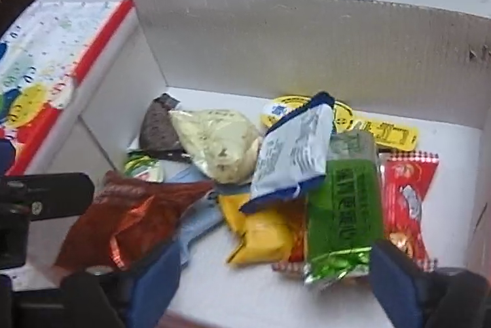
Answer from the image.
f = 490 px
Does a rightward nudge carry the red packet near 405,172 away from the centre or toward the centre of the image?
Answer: away from the centre
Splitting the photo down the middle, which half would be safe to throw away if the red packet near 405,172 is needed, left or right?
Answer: left
